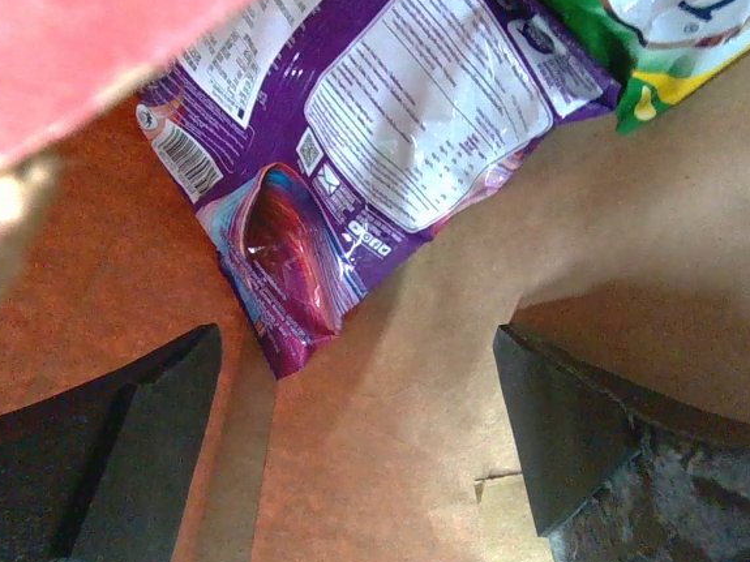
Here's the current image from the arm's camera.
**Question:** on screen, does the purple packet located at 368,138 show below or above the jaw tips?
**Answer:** above

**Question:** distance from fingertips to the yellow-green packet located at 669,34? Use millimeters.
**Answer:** 105

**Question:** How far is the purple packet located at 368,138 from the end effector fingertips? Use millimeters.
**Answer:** 61

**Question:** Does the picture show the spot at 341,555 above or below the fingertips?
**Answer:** below

